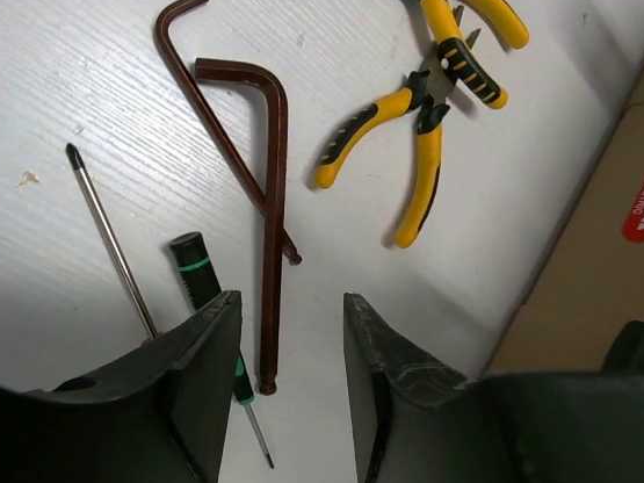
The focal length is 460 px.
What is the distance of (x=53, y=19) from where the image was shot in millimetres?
194

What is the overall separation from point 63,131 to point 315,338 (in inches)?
6.71

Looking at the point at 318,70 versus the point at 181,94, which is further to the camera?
the point at 318,70

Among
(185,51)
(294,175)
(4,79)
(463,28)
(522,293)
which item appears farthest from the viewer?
(522,293)

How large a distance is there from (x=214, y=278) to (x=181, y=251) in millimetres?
22

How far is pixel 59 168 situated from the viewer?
19.9 centimetres

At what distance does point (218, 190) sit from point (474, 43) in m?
0.20

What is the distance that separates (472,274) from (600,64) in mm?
216

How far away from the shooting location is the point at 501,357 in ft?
1.10

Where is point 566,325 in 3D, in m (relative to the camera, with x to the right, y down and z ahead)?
(0.166, 0.057, 0.311)

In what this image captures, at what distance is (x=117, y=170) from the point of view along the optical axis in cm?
21.1

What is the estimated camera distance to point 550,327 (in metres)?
0.32

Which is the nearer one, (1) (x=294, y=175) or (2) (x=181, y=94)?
(2) (x=181, y=94)

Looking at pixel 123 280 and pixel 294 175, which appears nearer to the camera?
pixel 123 280

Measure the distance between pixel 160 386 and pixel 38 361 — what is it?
16.5 centimetres

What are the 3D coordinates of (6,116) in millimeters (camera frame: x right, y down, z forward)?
(-134, -53, 188)

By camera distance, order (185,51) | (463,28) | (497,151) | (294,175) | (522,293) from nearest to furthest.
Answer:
(185,51)
(294,175)
(463,28)
(497,151)
(522,293)

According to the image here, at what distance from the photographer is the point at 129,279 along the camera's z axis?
0.704ft

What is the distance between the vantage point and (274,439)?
264 millimetres

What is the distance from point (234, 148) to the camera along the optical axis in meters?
0.23

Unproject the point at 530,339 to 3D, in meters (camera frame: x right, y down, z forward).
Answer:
(0.149, 0.070, 0.326)

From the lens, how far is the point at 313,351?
27.2 cm

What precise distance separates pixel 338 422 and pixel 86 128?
21.9 cm
